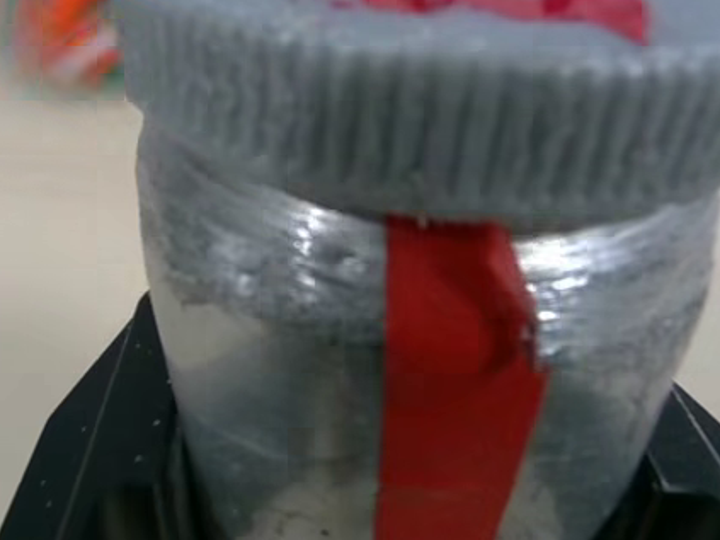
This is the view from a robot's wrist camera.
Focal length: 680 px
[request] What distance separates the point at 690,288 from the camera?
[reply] 2.4 inches.
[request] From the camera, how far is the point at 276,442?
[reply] 2.2 inches.
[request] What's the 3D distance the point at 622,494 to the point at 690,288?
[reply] 0.8 inches.
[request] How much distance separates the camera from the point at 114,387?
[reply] 2.6 inches.
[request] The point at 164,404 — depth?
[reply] 2.5 inches.
